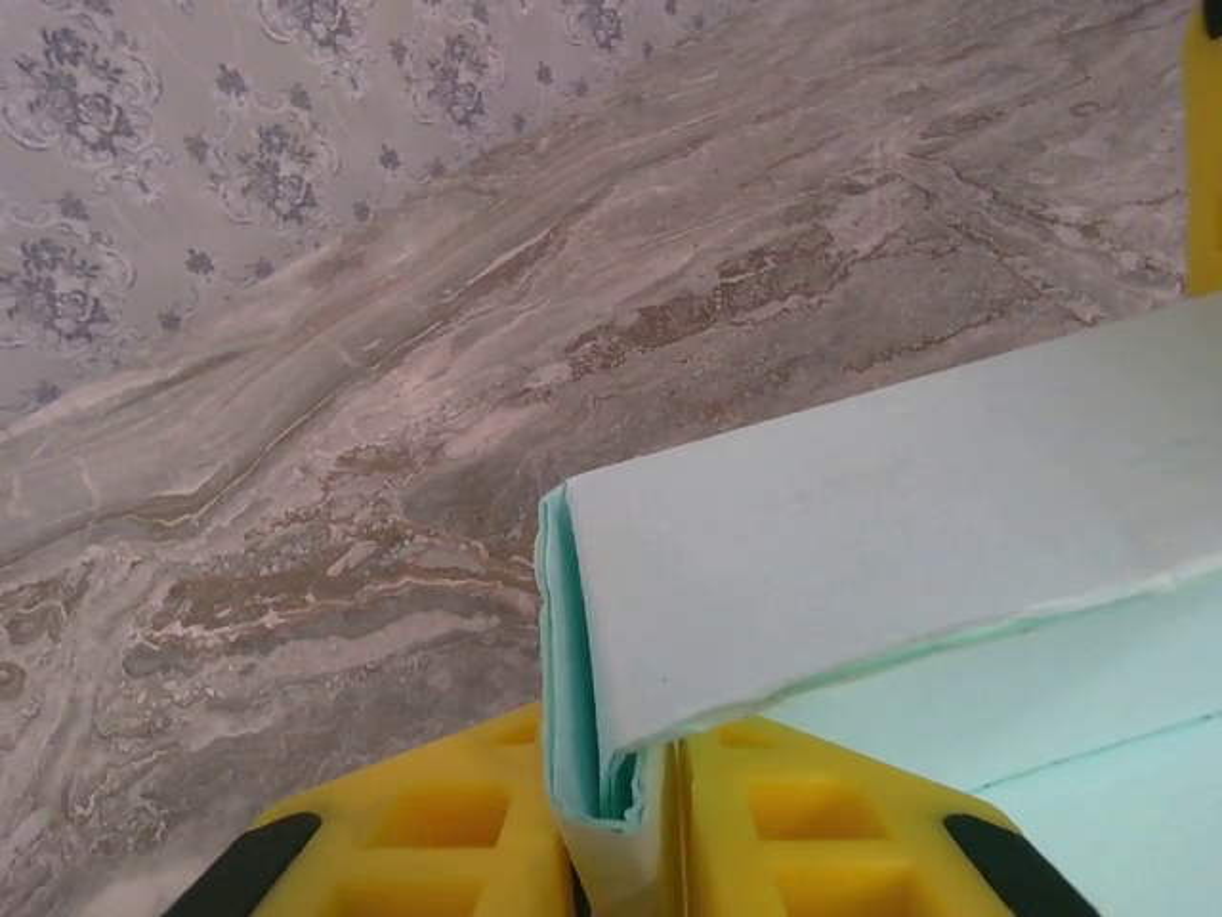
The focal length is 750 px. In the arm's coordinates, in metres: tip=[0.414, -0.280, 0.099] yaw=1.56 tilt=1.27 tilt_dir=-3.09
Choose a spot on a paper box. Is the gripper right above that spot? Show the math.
Paper box: at (898, 497)
Spot straight below the gripper: (630, 741)
Offset right in the image: about 0.033 m
Offset up in the image: about 0.006 m
Image right, in the arm's axes = (cos(yaw), sin(yaw)) = (cos(1.56), sin(1.56)) = (0.011, 1.000)
Image up, in the arm's axes = (-sin(yaw), cos(yaw)) = (-1.000, 0.011)
Move = offset right * image right + offset up * image up = 0.033 * (0.011, 1.000) + 0.006 * (-1.000, 0.011) = (-0.006, 0.033) m
New position = tip + move = (0.414, -0.280) + (-0.006, 0.033) = (0.408, -0.247) m
Length of the move = sqrt((-0.006)^2 + 0.033^2) = 0.034 m
Lined up (within 0.02 m)? 0.034 >= 0.02, so no
